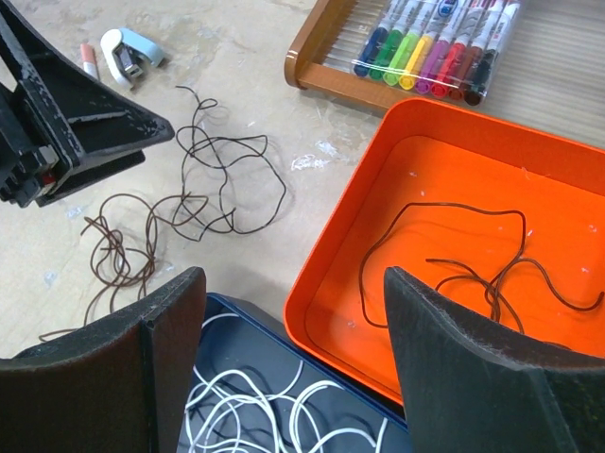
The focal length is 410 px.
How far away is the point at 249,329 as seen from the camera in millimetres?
323

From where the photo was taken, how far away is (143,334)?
0.09 m

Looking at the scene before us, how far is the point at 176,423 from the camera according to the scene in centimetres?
11.2

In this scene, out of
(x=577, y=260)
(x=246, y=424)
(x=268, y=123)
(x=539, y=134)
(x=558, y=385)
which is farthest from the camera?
(x=268, y=123)

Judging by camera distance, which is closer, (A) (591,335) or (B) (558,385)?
(B) (558,385)

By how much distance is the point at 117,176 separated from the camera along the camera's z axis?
411 mm

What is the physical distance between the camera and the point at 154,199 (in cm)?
39.0

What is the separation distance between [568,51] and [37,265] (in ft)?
1.68

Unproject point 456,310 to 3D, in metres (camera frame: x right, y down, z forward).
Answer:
(0.038, 0.021, 0.100)

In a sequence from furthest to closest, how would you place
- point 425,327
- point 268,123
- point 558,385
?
point 268,123 > point 425,327 > point 558,385

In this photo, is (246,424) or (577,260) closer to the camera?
(577,260)

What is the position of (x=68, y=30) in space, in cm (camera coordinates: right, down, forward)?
(-28.8, -24.1, 50.0)

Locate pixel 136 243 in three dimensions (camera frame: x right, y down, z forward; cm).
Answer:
(-15.6, 1.6, 38.2)

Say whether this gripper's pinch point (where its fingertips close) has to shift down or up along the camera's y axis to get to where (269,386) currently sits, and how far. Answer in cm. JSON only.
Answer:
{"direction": "down", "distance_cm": 10.3}

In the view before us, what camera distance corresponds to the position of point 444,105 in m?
0.27

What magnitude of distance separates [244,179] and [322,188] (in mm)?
74

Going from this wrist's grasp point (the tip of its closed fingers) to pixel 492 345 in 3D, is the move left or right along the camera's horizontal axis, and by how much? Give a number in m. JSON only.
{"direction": "right", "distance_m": 0.039}

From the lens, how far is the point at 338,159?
34.7cm

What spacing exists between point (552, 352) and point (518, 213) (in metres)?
0.24

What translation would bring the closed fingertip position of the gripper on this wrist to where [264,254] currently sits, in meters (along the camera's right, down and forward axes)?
(-0.029, 0.006, 0.192)

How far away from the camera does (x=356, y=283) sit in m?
0.31

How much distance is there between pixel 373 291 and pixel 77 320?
0.902ft

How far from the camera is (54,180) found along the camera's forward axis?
234 millimetres

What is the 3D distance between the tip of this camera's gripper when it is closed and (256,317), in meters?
0.15

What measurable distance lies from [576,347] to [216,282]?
26.4 centimetres

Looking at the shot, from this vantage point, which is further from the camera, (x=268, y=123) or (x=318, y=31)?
(x=268, y=123)

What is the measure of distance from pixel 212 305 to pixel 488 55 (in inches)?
10.77
